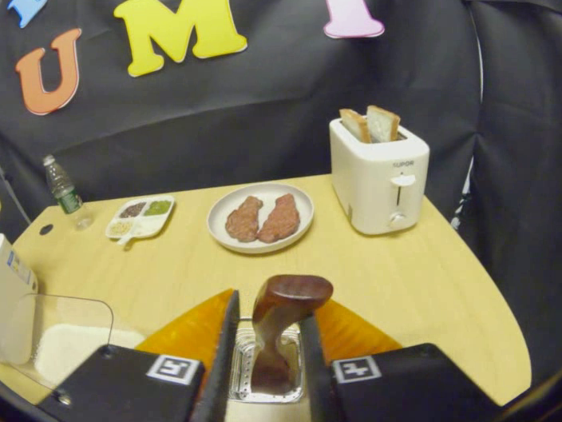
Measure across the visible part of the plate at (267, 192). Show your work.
True size ≈ 21.0 cm
Opposite edges: (207, 218), (312, 218)
Size in the image = 312 − 207 = 105 px
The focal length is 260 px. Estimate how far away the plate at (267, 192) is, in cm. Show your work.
Distance = focal length × true size ÷ size in the image = 260 × 21.0 ÷ 105 = 52.0 cm
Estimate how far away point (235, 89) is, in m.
0.653
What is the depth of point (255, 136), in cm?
71.8
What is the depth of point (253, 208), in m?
0.527
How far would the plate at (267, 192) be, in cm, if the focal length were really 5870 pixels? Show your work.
Distance = focal length × true size ÷ size in the image = 5870 × 21.0 ÷ 105 = 1174.0 cm
